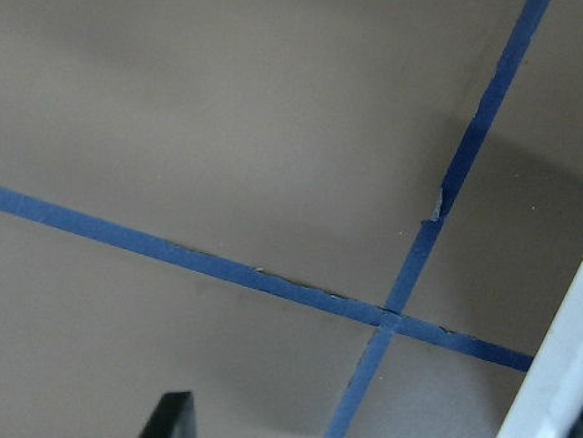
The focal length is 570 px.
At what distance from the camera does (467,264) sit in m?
0.28

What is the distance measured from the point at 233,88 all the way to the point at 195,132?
25 mm

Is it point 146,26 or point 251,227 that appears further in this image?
point 251,227

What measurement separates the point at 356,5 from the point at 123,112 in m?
0.11

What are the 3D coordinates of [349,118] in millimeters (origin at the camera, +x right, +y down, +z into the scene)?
(25, -44, 249)

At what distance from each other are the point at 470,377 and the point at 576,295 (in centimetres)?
16.8

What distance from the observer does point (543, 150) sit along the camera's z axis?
26.2 centimetres

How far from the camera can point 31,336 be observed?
0.888 ft

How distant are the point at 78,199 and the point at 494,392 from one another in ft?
0.76

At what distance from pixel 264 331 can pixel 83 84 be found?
0.14 m

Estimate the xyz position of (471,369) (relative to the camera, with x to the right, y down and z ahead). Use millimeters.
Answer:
(94, 79, 300)

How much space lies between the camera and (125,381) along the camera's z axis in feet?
0.93

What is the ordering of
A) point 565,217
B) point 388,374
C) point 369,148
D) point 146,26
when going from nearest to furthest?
1. point 146,26
2. point 369,148
3. point 565,217
4. point 388,374

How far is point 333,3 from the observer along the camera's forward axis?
23.2cm

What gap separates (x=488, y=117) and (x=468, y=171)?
27 mm

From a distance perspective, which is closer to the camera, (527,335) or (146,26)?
(146,26)

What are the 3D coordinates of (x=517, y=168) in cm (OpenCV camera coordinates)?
(10.7, -2.4, 26.4)

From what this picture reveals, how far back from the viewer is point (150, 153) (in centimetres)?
24.7

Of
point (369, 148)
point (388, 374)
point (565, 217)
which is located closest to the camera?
point (369, 148)

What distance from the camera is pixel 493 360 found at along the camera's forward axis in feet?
0.98

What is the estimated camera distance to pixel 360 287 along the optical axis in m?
0.28

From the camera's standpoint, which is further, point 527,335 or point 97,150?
point 527,335

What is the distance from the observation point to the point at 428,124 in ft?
0.83
